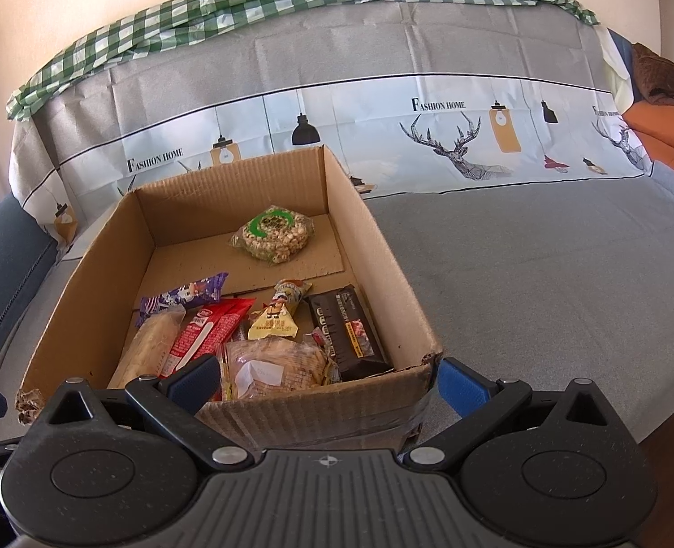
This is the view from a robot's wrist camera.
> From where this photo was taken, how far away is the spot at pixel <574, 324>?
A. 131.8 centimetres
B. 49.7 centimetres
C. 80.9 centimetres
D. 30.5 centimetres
D.
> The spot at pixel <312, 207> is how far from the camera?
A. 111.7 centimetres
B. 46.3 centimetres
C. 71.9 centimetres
B.
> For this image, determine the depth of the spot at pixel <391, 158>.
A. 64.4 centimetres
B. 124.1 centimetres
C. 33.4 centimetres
A.
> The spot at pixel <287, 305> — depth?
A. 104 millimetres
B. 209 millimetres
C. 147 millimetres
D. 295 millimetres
D.
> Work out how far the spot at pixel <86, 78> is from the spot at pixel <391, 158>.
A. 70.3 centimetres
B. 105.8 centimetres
A.
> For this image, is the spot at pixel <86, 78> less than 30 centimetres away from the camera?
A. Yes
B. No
B.
